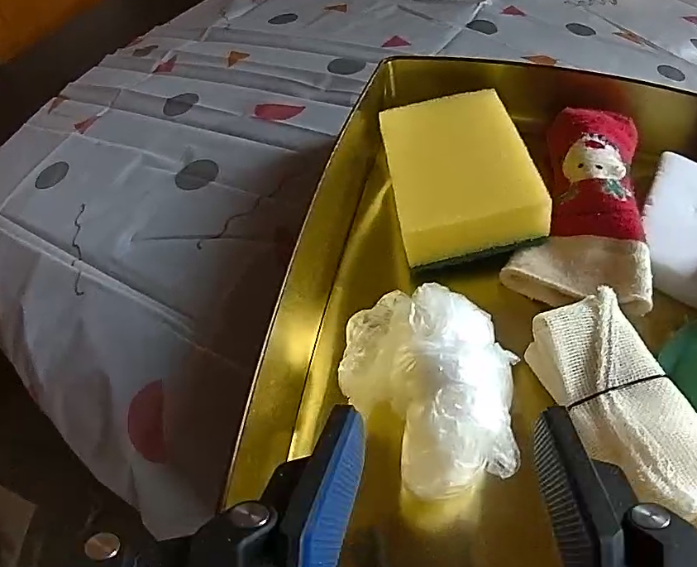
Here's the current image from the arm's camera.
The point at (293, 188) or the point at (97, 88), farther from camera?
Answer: The point at (97, 88)
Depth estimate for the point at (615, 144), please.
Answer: 0.232 m
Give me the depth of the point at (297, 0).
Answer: 0.493 m
